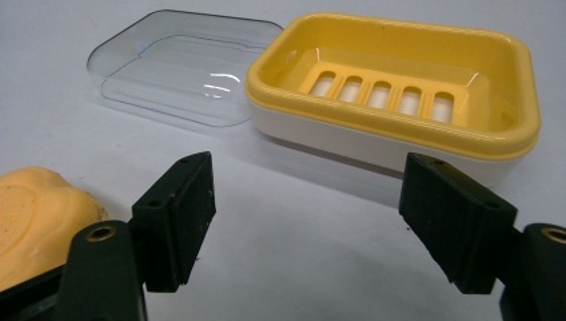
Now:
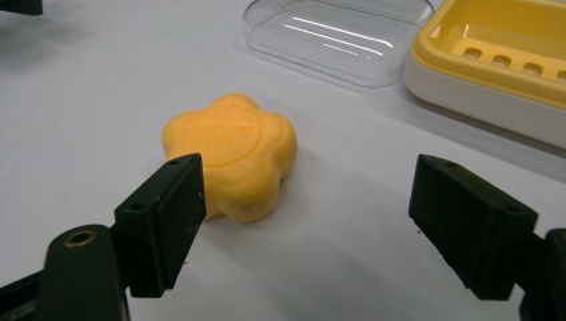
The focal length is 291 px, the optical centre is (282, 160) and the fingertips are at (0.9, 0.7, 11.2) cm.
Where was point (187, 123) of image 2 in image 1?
out of view
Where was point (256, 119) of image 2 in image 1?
[31, 202]
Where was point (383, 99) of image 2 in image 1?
[236, 139]
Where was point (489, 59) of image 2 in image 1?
[341, 81]
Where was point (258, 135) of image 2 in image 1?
[26, 224]
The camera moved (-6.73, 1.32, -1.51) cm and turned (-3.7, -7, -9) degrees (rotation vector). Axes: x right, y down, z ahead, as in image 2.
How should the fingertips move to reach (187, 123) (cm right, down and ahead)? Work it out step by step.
Match in image 1: out of view, so can't triangulate
Estimated depth ≈ 13.4 cm
Right of the camera = (x - centre x) * depth / focal length = (187 - 282) * 13.4 / 291 = -4.4 cm
Down from the camera = (y - centre y) * depth / focal length = (123 - 160) * 13.4 / 291 = -1.7 cm
From the fingertips = (right, down, depth) - fingertips = (-4.4, -1.7, 13.4) - (0.9, 0.7, 11.2) = (-5.3, -2.4, 2.2) cm
Would the fingertips close on that exact spot? no
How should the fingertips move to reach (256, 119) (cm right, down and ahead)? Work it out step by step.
Match in image 1: (31, 202)
Lens distortion: small
Corrected for the turn = (31, 202) rotated by (3.7, 7, 9) degrees = (86, 147)
Disparity in x = 86 - 256 = -170 px
Pixels from centre = 86 - 282 = -196 px
Depth = (focal length * move right - pixels from centre * move ahead) / disparity = (291 * (-6.73) - (-196) * (-1.51)) / (-170) = (-1958.43 - 295.96) / (-170) = -2254.39 / (-170) = 13.3 cm
Right of the camera = (x - centre x) * depth / focal length = (256 - 282) * 13.3 / 291 = -1.2 cm
Down from the camera = (y - centre y) * depth / focal length = (119 - 160) * 13.3 / 291 = -1.9 cm
From the fingertips = (right, down, depth) - fingertips = (-1.2, -1.9, 13.3) - (0.9, 0.7, 11.2) = (-2.1, -2.6, 2.1) cm
Would the fingertips close on that exact spot? no
